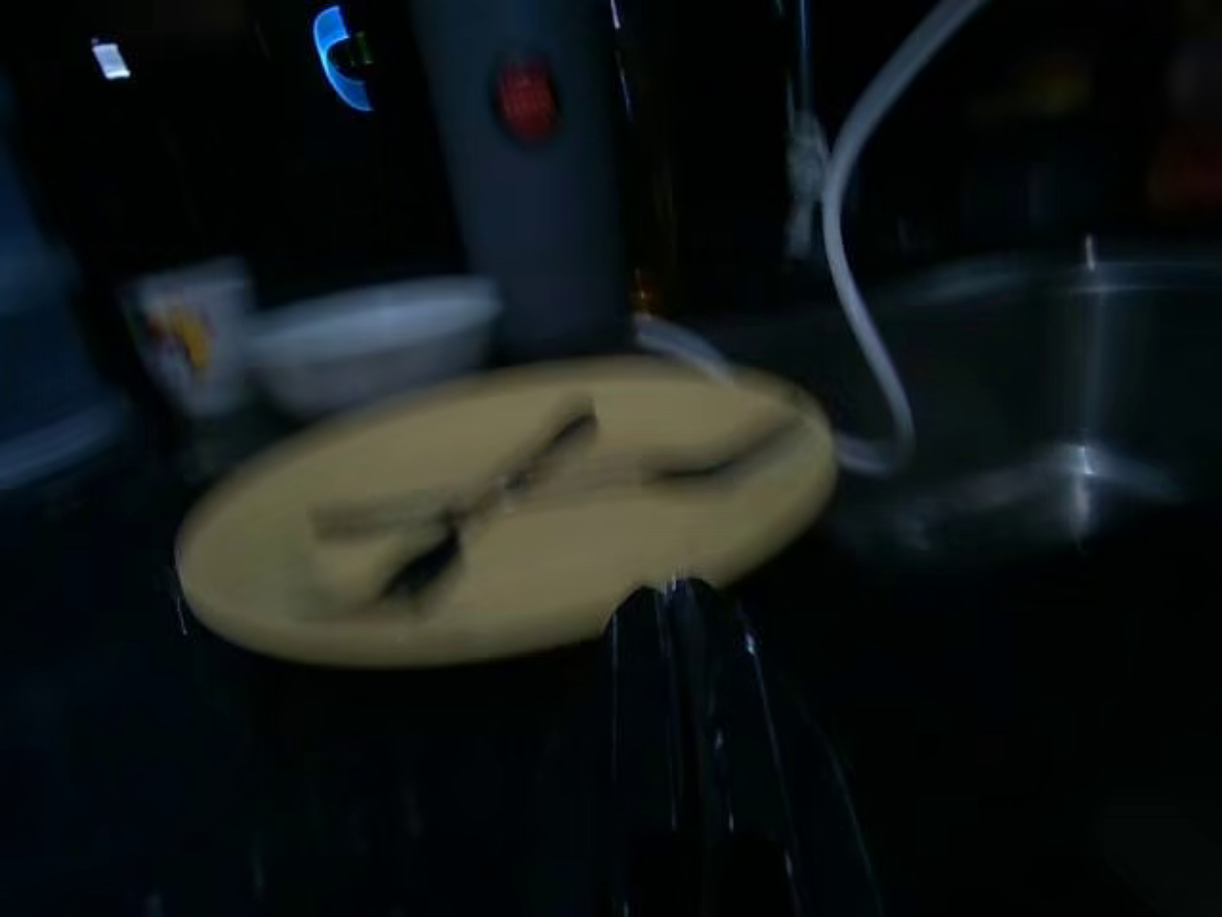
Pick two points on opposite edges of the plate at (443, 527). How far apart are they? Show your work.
True span ≈ 19.1 cm
Endpoints: (182, 587), (832, 439)
Apparent span = √((832 − 182)² + (587 − 439)²) = 667 px
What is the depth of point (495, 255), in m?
0.524
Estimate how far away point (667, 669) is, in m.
0.085
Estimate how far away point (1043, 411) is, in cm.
66.5
